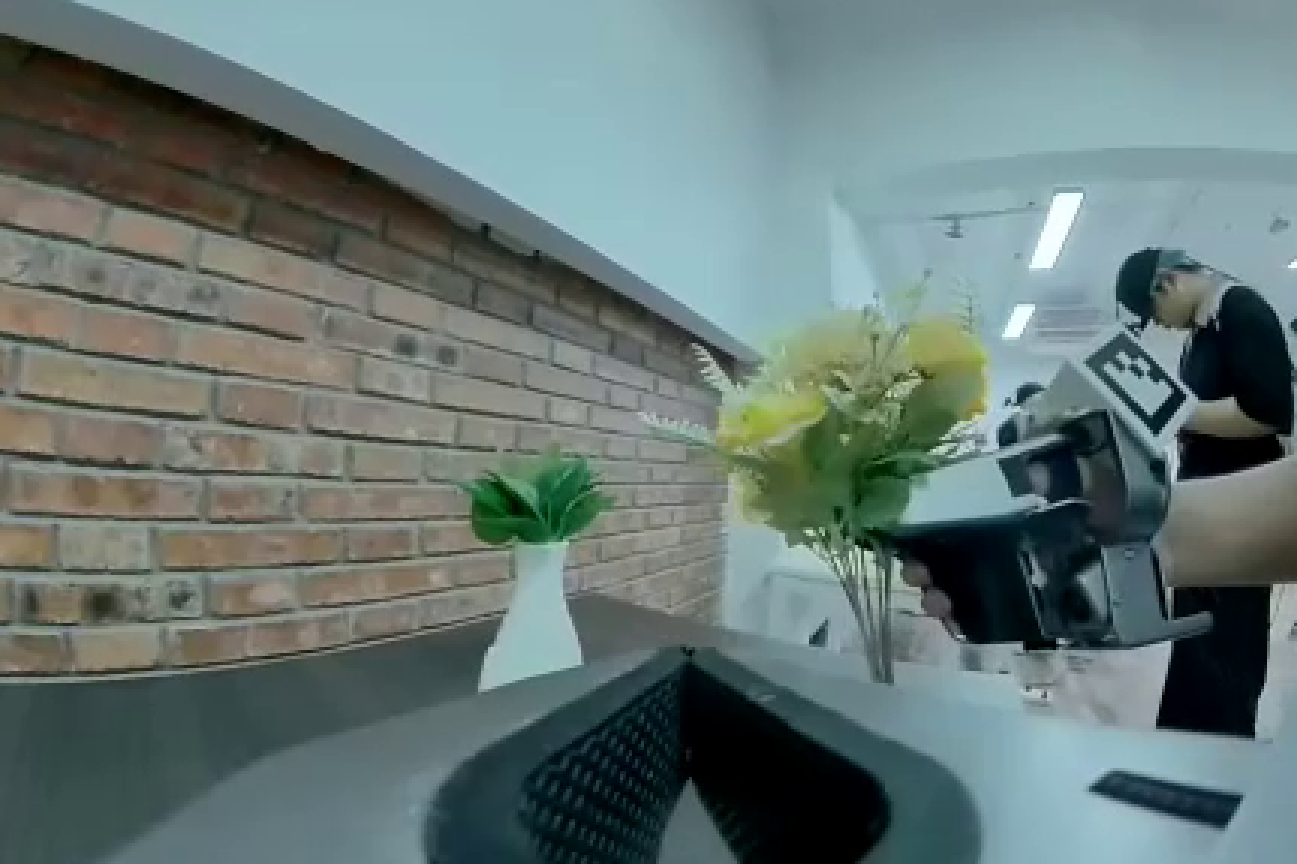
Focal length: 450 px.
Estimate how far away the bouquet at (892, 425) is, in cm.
20.3
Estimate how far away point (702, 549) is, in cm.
141.1
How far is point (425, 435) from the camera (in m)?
0.65
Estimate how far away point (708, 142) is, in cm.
116.3
